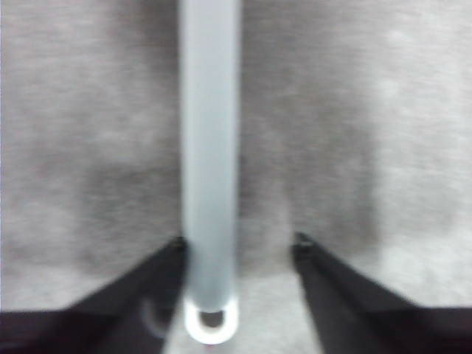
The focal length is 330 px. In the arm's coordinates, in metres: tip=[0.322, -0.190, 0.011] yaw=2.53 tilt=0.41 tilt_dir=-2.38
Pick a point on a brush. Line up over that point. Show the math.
Brush: pixel (209, 147)
Going straight down, the gripper lands at: (241, 245)
Gap right in the picture: about -0.012 m
Gap up in the picture: about 0.037 m
Picture right, in the arm's axes = (cos(yaw), sin(yaw)) = (cos(2.53), sin(2.53)) = (-0.819, 0.574)
Picture up, in the arm's axes = (-sin(yaw), cos(yaw)) = (-0.574, -0.819)
Move = gap right * picture right + gap up * picture up = -0.012 * (-0.819, 0.574) + 0.037 * (-0.574, -0.819) = (-0.011, -0.037) m
Goal = tip + move = (0.322, -0.190) + (-0.011, -0.037) = (0.311, -0.227) m
Distance to move = sqrt((-0.011)^2 + (-0.037)^2) = 0.039 m
Lined up before the move (within 0.02 m)? 0.039 >= 0.02, so no
